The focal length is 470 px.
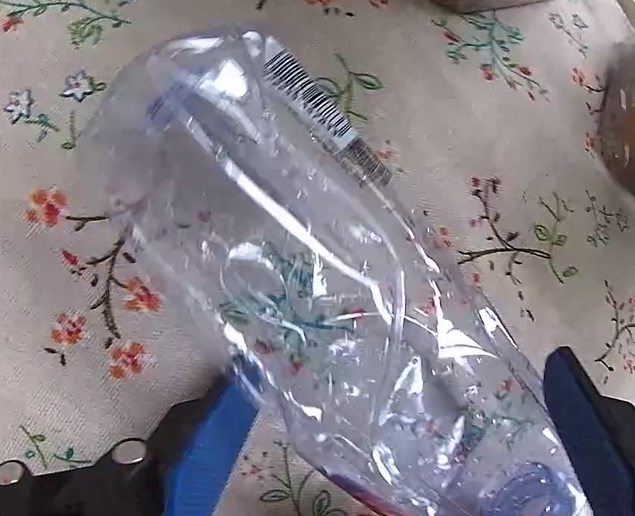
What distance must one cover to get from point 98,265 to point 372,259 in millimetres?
75

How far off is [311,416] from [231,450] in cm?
2.7

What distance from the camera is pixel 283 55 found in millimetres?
127

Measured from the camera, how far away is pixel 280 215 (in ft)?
0.39

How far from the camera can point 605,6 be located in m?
0.19

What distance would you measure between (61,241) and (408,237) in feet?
0.33

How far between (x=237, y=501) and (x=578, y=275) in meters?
0.15

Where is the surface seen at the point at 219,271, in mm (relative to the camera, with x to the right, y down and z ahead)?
(-25, 3, 118)

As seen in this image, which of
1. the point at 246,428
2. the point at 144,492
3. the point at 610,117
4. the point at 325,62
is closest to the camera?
the point at 144,492

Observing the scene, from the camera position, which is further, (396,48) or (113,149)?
(396,48)

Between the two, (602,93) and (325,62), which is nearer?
(325,62)

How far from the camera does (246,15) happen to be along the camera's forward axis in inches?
5.02

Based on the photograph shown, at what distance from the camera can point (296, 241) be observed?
12.0 cm

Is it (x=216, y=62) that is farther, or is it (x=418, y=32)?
(x=418, y=32)

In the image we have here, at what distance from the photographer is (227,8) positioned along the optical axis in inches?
4.95

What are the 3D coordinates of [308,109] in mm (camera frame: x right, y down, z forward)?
(-4, -42, 128)

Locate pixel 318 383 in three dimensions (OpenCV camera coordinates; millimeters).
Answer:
(0, 33, 119)

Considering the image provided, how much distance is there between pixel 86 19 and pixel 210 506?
0.13 m

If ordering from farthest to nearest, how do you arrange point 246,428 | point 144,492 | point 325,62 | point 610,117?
point 610,117, point 325,62, point 246,428, point 144,492

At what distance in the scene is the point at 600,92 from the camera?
0.601ft

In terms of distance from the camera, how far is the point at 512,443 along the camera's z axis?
115 millimetres

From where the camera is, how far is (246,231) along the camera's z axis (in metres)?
0.12

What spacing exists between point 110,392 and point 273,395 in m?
0.04
